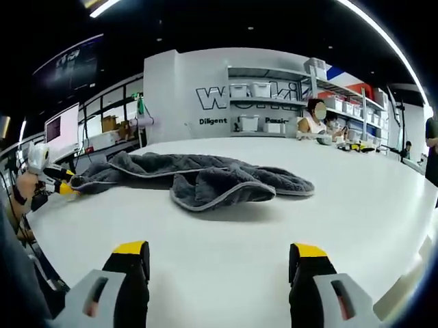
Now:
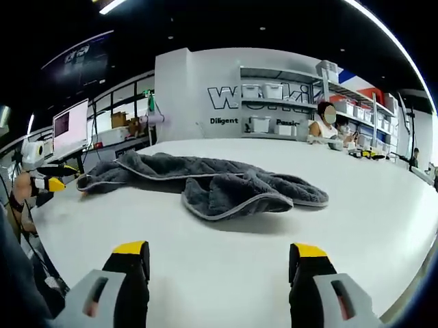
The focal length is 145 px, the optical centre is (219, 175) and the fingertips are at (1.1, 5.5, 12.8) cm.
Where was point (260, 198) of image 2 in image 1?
[243, 186]
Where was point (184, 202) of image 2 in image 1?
[172, 197]
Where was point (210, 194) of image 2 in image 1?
[196, 187]
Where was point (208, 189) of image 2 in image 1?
[194, 183]
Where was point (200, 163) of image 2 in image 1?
[187, 159]
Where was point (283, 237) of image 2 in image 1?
[268, 225]
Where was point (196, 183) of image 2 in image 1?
[183, 178]
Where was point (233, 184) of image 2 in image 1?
[218, 176]
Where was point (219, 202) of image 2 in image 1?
[204, 194]
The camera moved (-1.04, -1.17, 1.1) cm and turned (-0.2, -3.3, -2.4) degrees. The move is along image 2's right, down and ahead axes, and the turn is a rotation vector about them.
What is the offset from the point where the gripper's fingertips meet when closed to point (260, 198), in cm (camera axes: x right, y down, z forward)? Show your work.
Same point in image 1: (243, 186)
Lens distortion: too large to triangulate
Depth ≈ 16.9 cm
Right of the camera ≈ 5.0 cm
Down from the camera ≈ 2.7 cm
Offset = (right, down, depth) - fingertips = (5.0, 2.7, 16.9) - (1.1, 5.5, 12.8) = (3.9, -2.8, 4.1) cm
Would the fingertips close on that exact spot? no
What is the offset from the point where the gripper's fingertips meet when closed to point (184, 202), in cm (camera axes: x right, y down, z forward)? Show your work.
Same point in image 1: (172, 197)
Lens distortion: small
Corrected for the turn = (172, 197) rotated by (0.2, 3.3, 2.4) degrees = (180, 194)
Disparity in y = 194 - 202 = -8 px, too small to triangulate
Depth ≈ 22.9 cm
Right of the camera ≈ -5.7 cm
Down from the camera ≈ 4.4 cm
Offset = (right, down, depth) - fingertips = (-5.7, 4.4, 22.9) - (1.1, 5.5, 12.8) = (-6.8, -1.1, 10.1) cm
Would the fingertips close on that exact spot? no
